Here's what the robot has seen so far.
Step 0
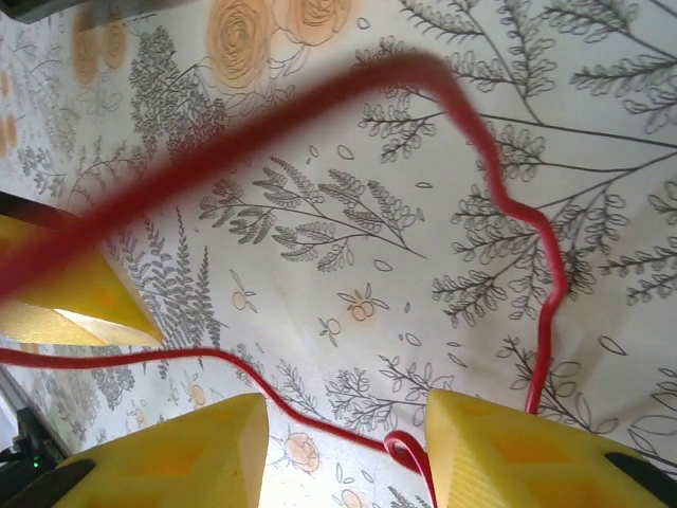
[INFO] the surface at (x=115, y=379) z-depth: 27.4 centimetres
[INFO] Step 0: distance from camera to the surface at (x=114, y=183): 23.7 centimetres
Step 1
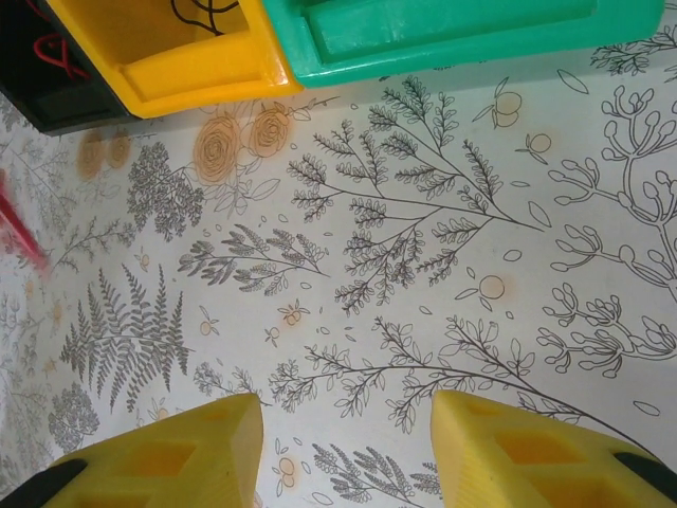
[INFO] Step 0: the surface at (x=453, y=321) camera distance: 11.3 centimetres
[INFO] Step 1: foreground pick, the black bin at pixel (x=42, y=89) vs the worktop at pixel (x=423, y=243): the worktop
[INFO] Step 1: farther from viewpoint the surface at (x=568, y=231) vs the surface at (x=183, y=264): the surface at (x=183, y=264)
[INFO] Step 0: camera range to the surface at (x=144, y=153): 21.0 centimetres
